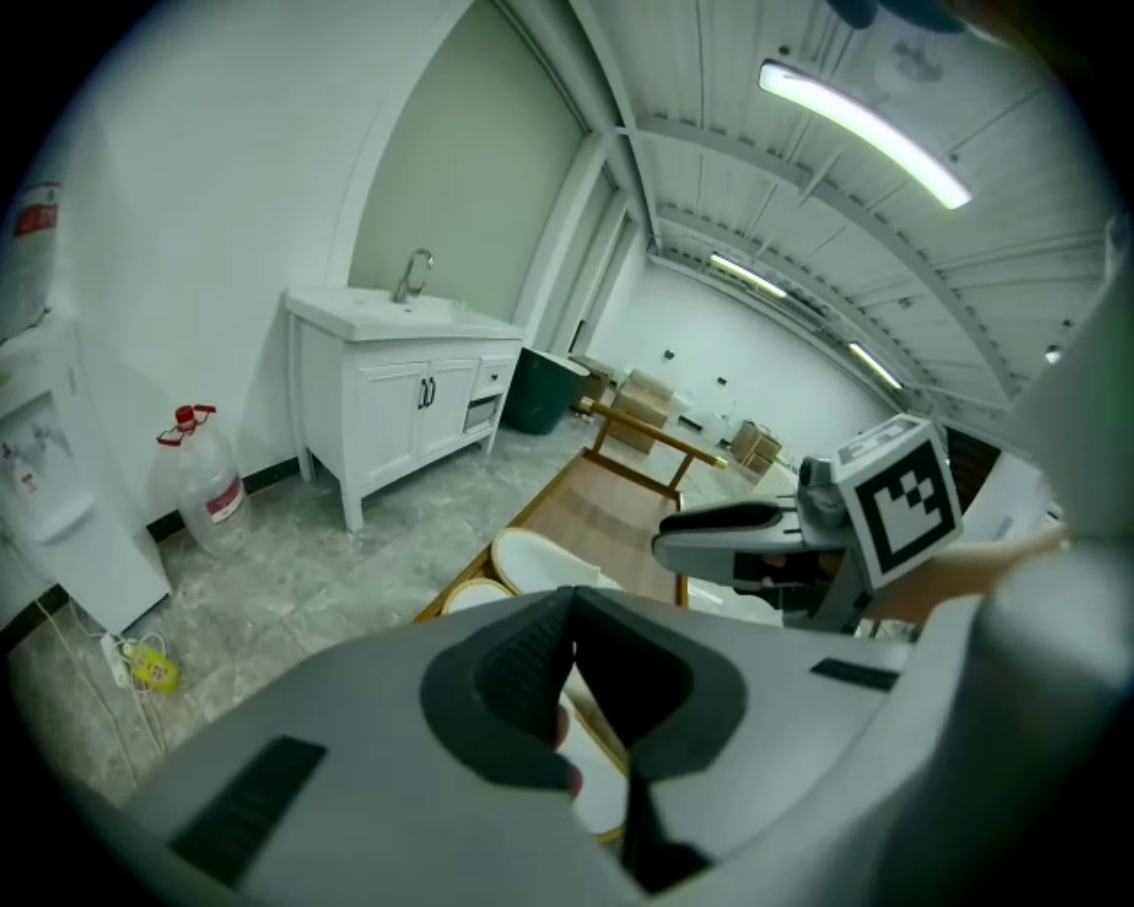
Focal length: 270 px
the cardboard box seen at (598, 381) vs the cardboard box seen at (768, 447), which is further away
the cardboard box seen at (768, 447)
